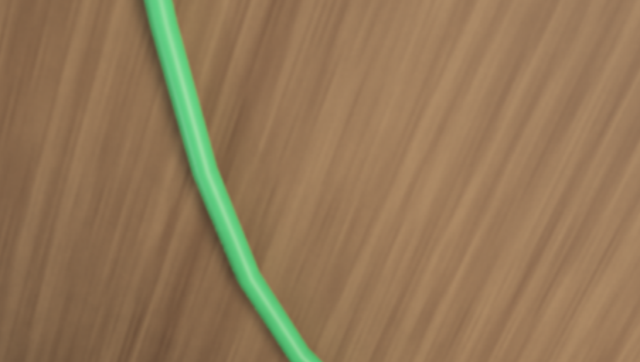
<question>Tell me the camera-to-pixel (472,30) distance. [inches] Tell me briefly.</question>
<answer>It's roughly 4.6 inches from the lens.</answer>
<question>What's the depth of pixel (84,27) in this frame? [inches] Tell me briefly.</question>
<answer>Around 4.5 inches.</answer>
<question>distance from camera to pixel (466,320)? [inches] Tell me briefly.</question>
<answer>Pixel (466,320) sits about 5.2 inches away.</answer>
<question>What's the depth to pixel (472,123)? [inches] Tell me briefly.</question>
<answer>About 4.8 inches.</answer>
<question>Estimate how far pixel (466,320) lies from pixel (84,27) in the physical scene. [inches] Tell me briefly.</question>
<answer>About 2.9 inches.</answer>
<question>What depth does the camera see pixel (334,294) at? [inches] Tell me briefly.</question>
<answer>About 5.1 inches.</answer>
